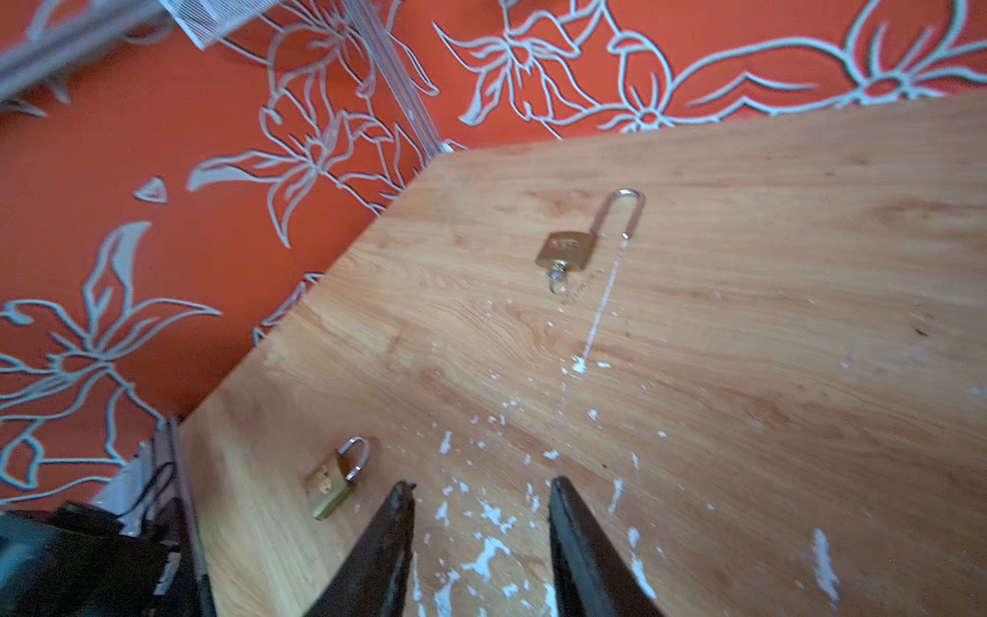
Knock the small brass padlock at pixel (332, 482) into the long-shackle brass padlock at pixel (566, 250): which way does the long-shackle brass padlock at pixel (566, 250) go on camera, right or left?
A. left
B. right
B
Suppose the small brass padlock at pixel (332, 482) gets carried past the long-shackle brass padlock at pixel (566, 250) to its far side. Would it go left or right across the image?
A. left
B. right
B
